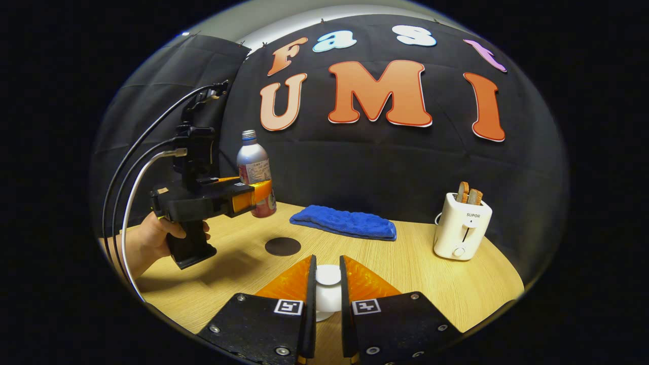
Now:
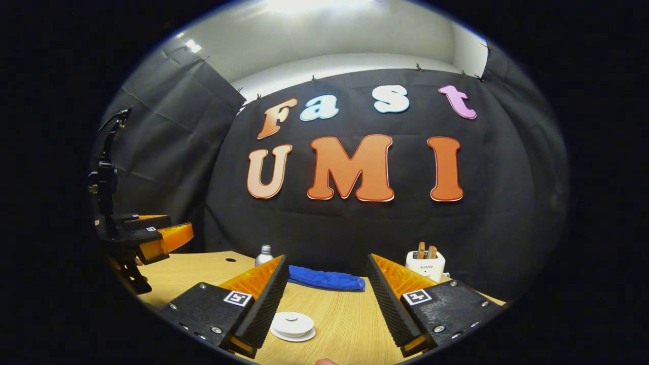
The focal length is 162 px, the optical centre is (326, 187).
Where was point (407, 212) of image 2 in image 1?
[447, 144]
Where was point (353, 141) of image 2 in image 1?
[378, 65]
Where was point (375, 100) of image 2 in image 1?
[397, 34]
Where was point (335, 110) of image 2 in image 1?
[353, 41]
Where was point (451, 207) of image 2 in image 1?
[492, 147]
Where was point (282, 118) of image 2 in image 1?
[292, 54]
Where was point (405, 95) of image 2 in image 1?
[430, 35]
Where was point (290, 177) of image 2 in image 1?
[307, 104]
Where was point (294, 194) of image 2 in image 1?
[313, 120]
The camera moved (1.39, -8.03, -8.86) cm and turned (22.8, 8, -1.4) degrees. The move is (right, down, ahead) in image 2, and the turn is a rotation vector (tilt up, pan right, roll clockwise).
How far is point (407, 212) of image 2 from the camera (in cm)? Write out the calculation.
Match in image 1: (447, 144)
Lens distortion: too large to triangulate
Estimated depth ≈ 55.9 cm
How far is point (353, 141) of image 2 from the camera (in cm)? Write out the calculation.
Match in image 1: (378, 65)
Lens distortion: too large to triangulate
Estimated depth ≈ 70.7 cm
